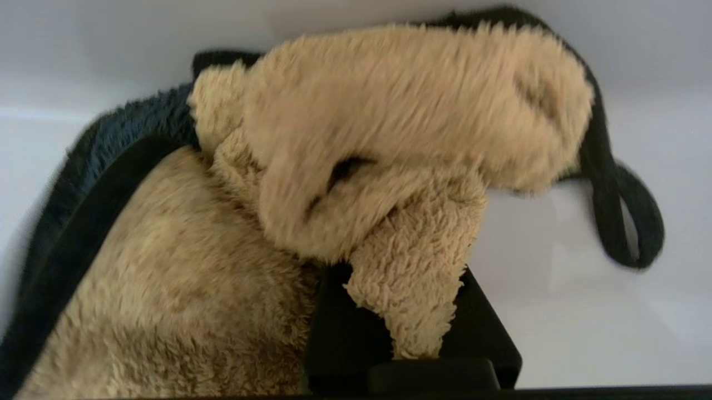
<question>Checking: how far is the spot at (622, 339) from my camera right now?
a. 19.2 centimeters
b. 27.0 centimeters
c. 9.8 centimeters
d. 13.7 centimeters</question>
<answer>d.</answer>
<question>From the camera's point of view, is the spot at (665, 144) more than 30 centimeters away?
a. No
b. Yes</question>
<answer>a.</answer>
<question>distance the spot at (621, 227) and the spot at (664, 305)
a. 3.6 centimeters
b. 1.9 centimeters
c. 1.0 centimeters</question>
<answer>a.</answer>
